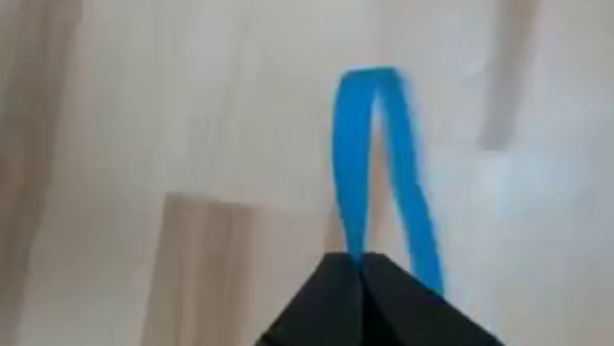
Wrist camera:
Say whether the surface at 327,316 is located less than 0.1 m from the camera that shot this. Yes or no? yes
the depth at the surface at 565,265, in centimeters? 17.9 cm
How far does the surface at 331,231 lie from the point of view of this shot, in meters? 0.178 m
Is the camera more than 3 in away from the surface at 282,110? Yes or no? yes
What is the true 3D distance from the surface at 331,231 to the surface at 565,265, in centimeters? 6.1 cm
